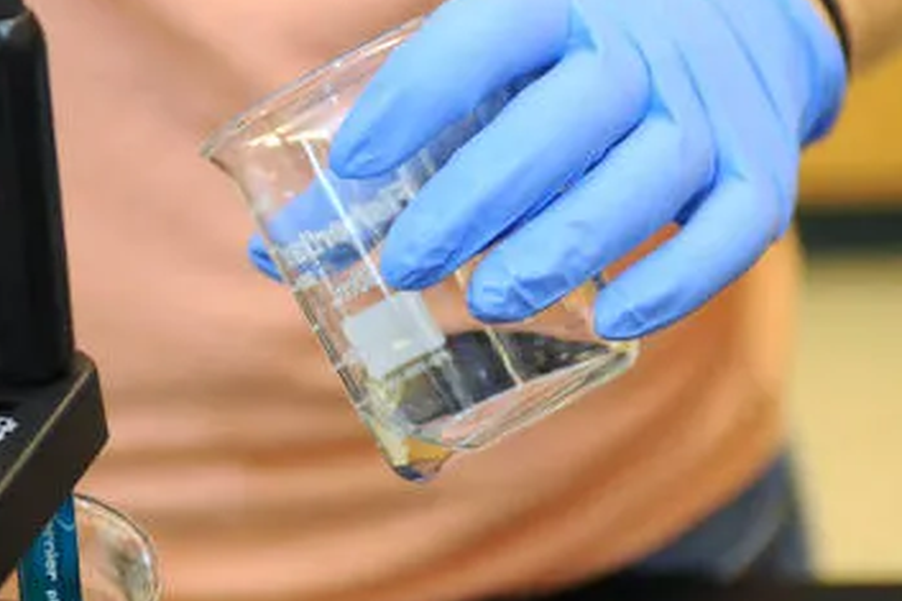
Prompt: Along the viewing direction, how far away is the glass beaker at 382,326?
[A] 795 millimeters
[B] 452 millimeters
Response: A

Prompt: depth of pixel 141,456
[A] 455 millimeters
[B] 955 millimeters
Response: B

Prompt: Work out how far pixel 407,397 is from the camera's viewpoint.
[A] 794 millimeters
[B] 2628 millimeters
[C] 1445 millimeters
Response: A

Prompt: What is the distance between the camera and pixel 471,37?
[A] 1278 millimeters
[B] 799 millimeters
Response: B

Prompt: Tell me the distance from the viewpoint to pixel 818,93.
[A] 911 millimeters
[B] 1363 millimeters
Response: A

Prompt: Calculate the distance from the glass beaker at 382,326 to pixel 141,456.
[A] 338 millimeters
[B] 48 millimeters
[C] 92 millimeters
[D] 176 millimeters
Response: D

